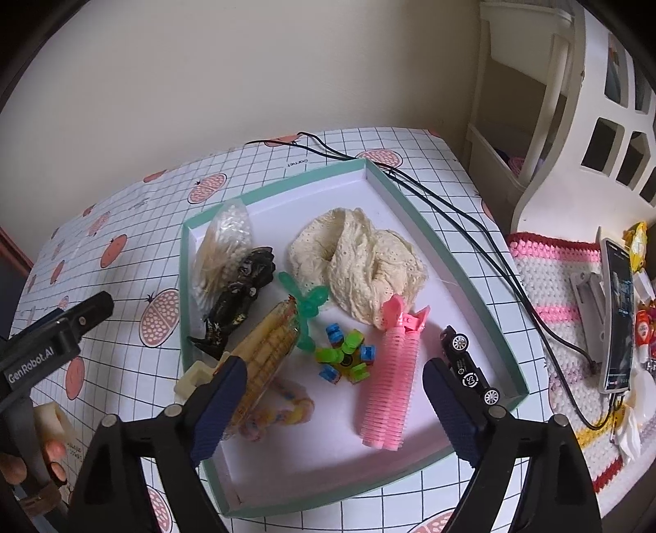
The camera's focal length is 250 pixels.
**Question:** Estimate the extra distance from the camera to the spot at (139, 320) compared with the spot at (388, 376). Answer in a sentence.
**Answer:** From the viewpoint, the spot at (139, 320) is farther than the spot at (388, 376) by approximately 2.9 in.

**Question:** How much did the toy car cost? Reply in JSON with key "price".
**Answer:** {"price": "can't tell from the photo"}

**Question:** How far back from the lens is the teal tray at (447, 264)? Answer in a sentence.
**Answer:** The camera's distance to the teal tray at (447, 264) comes out to 7.8 in.

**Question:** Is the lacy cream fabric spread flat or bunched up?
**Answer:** Bunched up

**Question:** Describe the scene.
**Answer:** A shallow white tray with a green rim sits on a table with a grid-and-fruit patterned cloth, holding a mix of small toys, a bunched cream lacy fabric and other items. Black cables run across the table toward a phone-like device on the right, near a white slatted piece of furniture. Black gripper parts reach in from the bottom and left.

